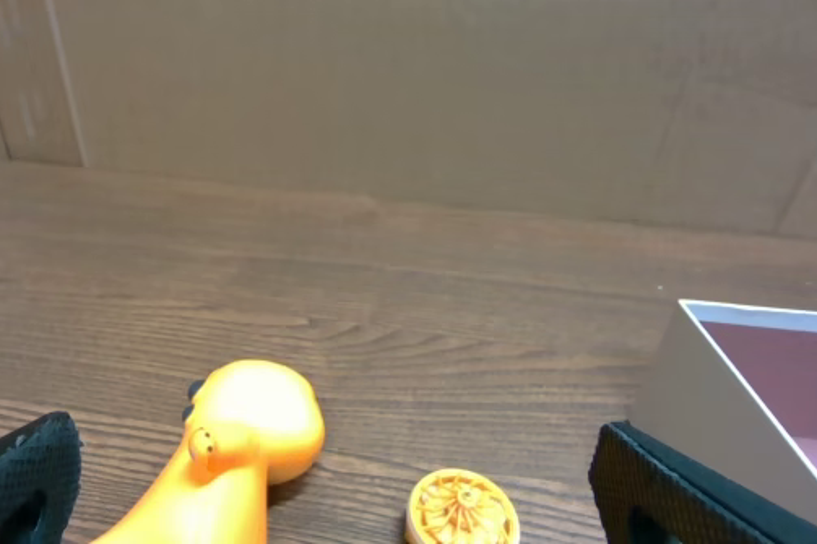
[INFO] forward reach from fingertips to the orange toy near (252, 436): 102 mm
[INFO] forward reach from fingertips to the yellow disc near (458, 505): 100 mm
[INFO] L/R offset from the fingertips to the yellow disc near (458, 505): 56 mm to the right
